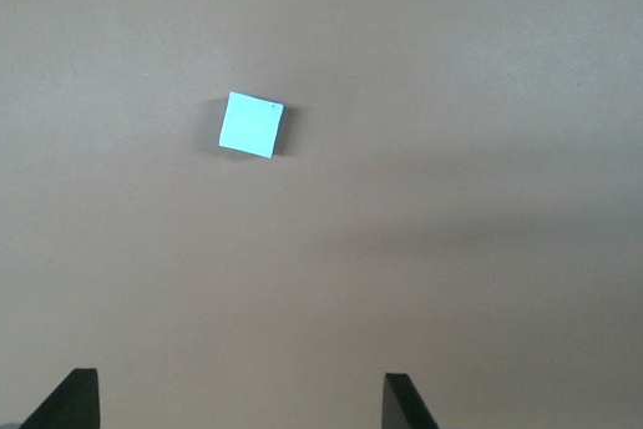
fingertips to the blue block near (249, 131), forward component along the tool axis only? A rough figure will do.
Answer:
Roughly 0.37m.
